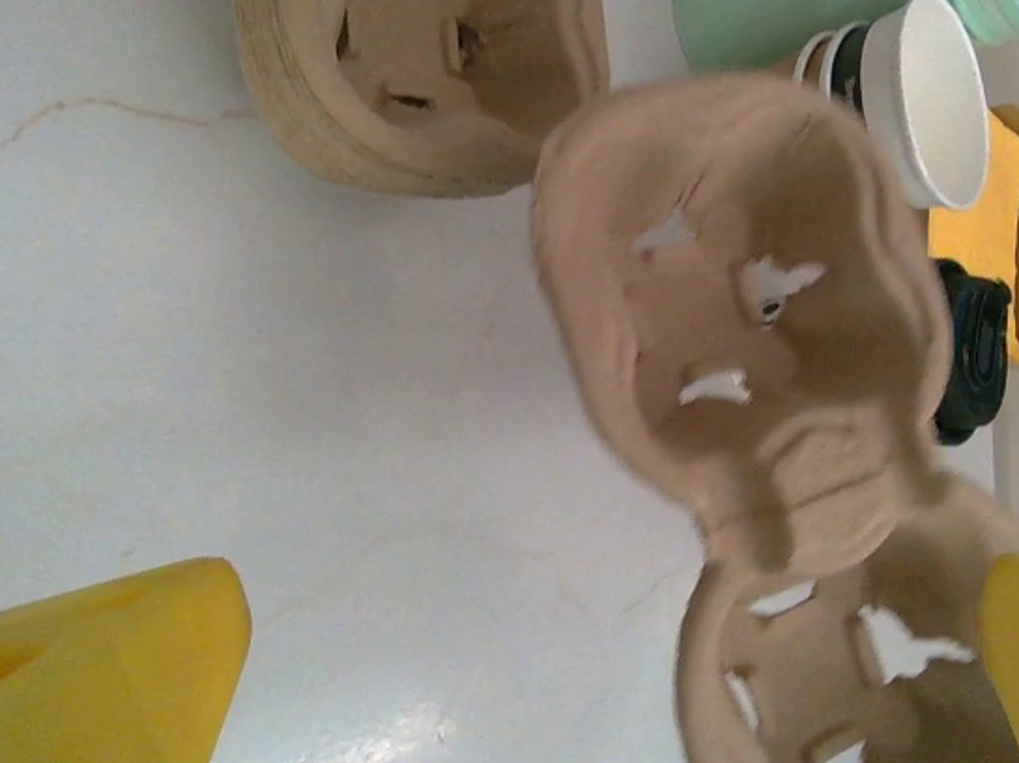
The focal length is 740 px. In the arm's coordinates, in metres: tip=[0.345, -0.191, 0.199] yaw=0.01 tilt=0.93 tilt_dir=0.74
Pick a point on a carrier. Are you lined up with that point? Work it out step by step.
Carrier: at (748, 303)
Where the gripper would land, going straight down: (192, 488)
Gap right in the picture ≈ 0.112 m
Gap up in the picture ≈ 0.052 m
Picture right, in the arm's axes = (cos(yaw), sin(yaw)) = (cos(0.01), sin(0.01)) = (1.000, 0.010)
Picture up, in the arm's axes = (-sin(yaw), cos(yaw)) = (-0.010, 1.000)
Move = gap right · picture right + gap up · picture up = 0.112 · (1.000, 0.010) + 0.052 · (-0.010, 1.000) = (0.111, 0.053) m
New position = tip + move = (0.345, -0.191) + (0.111, 0.053) = (0.456, -0.138) m
Length of the move = √(0.111² + 0.053²) = 0.123 m
Lined up (within 0.02 m)? 0.123 ≥ 0.02, so no
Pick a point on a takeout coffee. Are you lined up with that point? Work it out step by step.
Takeout coffee: at (969, 350)
Where the gripper would land, going straight down: (192, 488)
Gap right in the picture ≈ 0.280 m
Gap up in the picture ≈ 0.045 m
Picture right, in the arm's axes = (cos(yaw), sin(yaw)) = (cos(0.01), sin(0.01)) = (1.000, 0.010)
Picture up, in the arm's axes = (-sin(yaw), cos(yaw)) = (-0.010, 1.000)
Move = gap right · picture right + gap up · picture up = 0.280 · (1.000, 0.010) + 0.045 · (-0.010, 1.000) = (0.280, 0.048) m
New position = tip + move = (0.345, -0.191) + (0.280, 0.048) = (0.625, -0.143) m
Length of the move = √(0.280² + 0.048²) = 0.284 m
Lined up (within 0.02 m)? 0.284 ≥ 0.02, so no
